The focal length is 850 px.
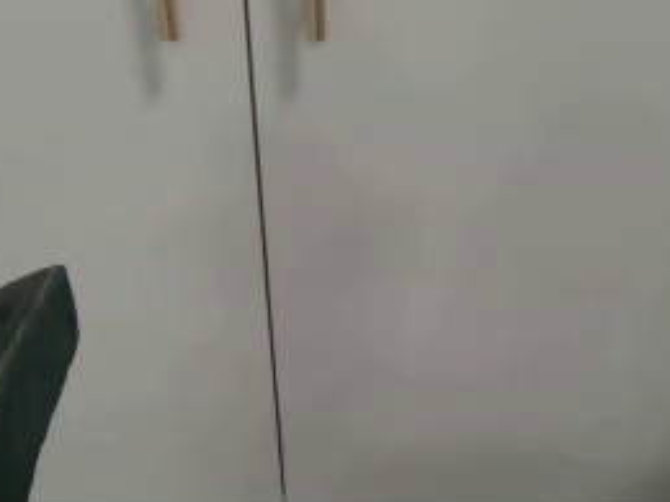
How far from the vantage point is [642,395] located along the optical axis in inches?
25.97

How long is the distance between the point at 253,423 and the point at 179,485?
4.03 inches

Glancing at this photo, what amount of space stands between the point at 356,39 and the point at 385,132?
6.1 cm

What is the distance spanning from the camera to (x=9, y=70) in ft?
1.635

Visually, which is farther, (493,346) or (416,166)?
(493,346)

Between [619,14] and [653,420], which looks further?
[653,420]

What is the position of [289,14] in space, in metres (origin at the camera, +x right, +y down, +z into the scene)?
(-0.026, -0.131, 0.484)

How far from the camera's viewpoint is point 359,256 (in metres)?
0.578

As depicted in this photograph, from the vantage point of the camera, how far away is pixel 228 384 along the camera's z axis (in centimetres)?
64.3

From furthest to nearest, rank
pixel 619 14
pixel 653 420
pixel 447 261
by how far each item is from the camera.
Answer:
pixel 653 420 → pixel 447 261 → pixel 619 14

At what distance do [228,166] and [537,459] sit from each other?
37.0 centimetres

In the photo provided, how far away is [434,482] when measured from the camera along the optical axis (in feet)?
2.345

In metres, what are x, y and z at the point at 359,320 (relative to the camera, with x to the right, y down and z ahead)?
(0.016, 0.051, 0.611)

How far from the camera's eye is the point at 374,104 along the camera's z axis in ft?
1.691

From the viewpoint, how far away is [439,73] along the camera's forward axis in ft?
1.660

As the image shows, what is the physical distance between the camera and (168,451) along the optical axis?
2.250 ft

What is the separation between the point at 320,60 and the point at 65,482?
0.430 meters

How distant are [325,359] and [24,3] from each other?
0.314 meters

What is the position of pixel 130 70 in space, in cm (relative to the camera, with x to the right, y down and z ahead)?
(-12.1, -10.4, 50.0)

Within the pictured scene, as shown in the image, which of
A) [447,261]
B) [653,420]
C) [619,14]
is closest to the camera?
[619,14]

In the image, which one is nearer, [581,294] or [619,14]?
[619,14]

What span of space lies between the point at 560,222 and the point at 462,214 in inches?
2.62

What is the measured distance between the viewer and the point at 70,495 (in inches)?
28.08
